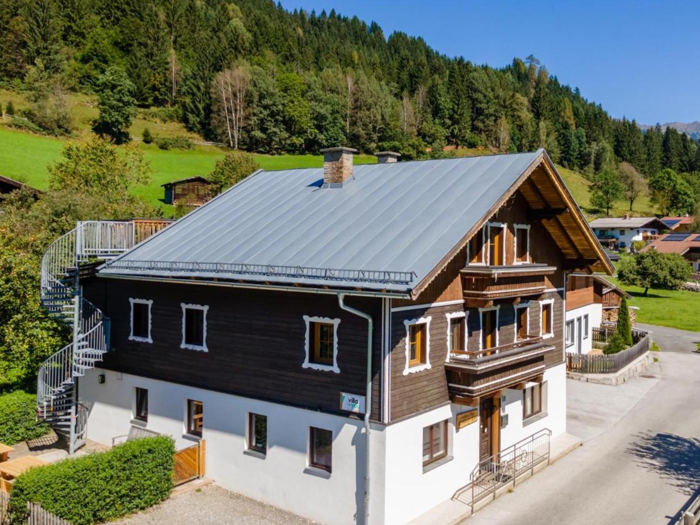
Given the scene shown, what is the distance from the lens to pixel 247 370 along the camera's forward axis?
62.3 ft

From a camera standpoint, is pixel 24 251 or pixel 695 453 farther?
pixel 24 251

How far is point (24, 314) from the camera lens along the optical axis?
24485 mm

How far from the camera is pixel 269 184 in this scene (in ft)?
83.2

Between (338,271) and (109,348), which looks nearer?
(338,271)

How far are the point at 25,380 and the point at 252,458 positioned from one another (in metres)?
13.1

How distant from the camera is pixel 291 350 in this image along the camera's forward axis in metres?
17.9

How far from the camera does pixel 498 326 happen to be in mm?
20281

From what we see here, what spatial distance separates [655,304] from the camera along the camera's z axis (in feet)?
209

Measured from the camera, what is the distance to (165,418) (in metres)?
21.5

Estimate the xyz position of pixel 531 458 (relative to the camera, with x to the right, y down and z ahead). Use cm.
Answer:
(640, 690, 2147)

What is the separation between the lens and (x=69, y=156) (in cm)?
5660

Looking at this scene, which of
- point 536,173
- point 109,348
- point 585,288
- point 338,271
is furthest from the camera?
point 585,288

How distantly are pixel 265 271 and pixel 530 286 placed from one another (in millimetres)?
8603

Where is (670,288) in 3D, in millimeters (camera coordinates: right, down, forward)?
(36854, 3024, 68882)

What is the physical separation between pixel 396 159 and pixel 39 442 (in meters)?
17.8

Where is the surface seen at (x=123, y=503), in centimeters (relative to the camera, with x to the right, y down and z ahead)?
(-632, 674, 1764)

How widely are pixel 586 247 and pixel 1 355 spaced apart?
2250 centimetres

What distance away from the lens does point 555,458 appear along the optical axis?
72.0 ft

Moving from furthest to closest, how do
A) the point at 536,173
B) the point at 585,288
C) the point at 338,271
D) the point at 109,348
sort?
the point at 585,288, the point at 109,348, the point at 536,173, the point at 338,271

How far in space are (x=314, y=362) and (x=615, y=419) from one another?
53.7ft

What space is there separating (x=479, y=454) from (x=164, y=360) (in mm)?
11074

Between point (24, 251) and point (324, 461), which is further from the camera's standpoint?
point (24, 251)
